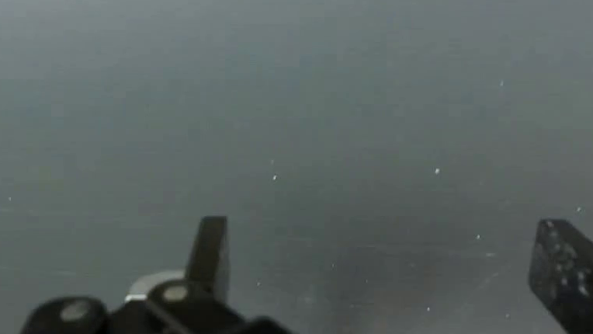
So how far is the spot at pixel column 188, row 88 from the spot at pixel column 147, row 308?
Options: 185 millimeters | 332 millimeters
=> 332 millimeters
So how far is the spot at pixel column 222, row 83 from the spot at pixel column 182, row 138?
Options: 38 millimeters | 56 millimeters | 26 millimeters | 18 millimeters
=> 56 millimeters
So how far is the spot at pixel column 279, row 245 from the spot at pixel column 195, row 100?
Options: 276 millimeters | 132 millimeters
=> 132 millimeters
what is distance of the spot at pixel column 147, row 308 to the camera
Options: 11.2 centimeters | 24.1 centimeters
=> 11.2 centimeters
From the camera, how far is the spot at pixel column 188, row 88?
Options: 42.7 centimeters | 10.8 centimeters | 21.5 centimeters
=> 42.7 centimeters
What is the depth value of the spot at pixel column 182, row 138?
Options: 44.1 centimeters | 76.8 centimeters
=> 44.1 centimeters
